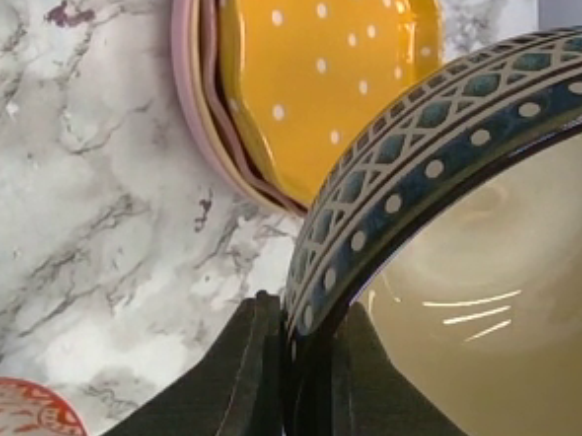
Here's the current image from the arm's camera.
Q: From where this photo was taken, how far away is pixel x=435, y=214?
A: Around 4.2 inches
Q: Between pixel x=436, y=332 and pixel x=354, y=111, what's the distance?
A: Around 11.4 inches
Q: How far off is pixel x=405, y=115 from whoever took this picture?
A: Around 4.8 inches
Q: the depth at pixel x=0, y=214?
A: Around 13.4 inches
